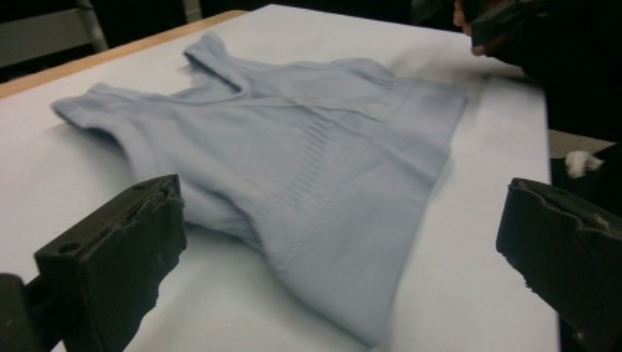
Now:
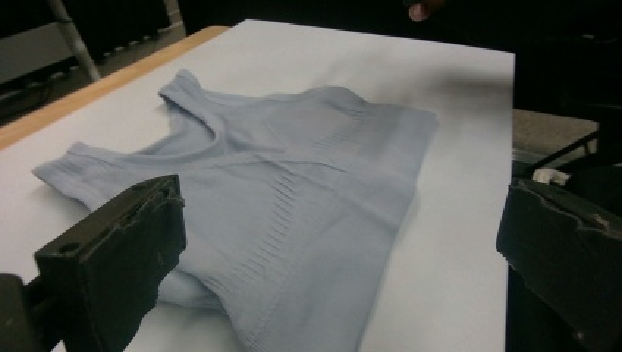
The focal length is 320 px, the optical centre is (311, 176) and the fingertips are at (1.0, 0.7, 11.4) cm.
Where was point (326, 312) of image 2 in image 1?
[362, 250]
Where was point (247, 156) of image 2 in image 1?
[278, 100]
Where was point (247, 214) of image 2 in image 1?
[278, 151]
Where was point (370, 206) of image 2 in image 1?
[406, 157]
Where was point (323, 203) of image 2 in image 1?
[358, 148]
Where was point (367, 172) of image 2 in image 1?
[402, 126]
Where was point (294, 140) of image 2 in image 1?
[324, 95]
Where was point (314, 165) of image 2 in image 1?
[349, 112]
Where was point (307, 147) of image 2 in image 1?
[338, 101]
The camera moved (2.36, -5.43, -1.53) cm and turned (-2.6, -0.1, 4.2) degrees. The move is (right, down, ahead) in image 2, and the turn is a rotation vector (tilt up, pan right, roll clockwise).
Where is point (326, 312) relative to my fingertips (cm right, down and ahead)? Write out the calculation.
Same point in image 1: (362, 250)
Lens distortion: small
With the camera's turn undone = (362, 250) rotated by (2.6, 0.1, -4.2) degrees = (367, 231)
Parallax in y = 231 - 312 = -81 px
Pixels from centre = 231 - 176 = 55 px
Depth = (focal length · move down - pixels from centre · move ahead) / parallax = (320 · (-5.43) - 55 · (-1.53)) / (-81) = (-1737.6 - (-84.15)) / (-81) = -1653.45 / (-81) = 20.4 cm
Right of the camera = (x - centre x) · depth / focal length = (326 - 311) · 20.4 / 320 = 1.0 cm
Down from the camera = (y - centre y) · depth / focal length = (312 - 176) · 20.4 / 320 = 8.7 cm
Offset = (right, down, depth) - fingertips = (1.0, 8.7, 20.4) - (1.0, 0.7, 11.4) = (0.0, 8.0, 9.0) cm
Between the fingers? no
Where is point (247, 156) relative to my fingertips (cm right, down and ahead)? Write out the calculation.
Same point in image 1: (278, 100)
Lens distortion: small
With the camera's turn undone = (278, 100) rotated by (2.6, 0.1, -4.2) degrees = (272, 87)
Parallax in y = 87 - 156 = -69 px
Pixels from centre = 87 - 176 = -89 px
Depth = (focal length · move down - pixels from centre · move ahead) / parallax = (320 · (-5.43) - (-89) · (-1.53)) / (-69) = (-1737.6 - 136.17) / (-69) = -1873.77 / (-69) = 27.2 cm
Right of the camera = (x - centre x) · depth / focal length = (247 - 311) · 27.2 / 320 = -5.4 cm
Down from the camera = (y - centre y) · depth / focal length = (156 - 176) · 27.2 / 320 = -1.7 cm
Offset = (right, down, depth) - fingertips = (-5.4, -1.7, 27.2) - (1.0, 0.7, 11.4) = (-6.4, -2.4, 15.8) cm
Between the fingers? no
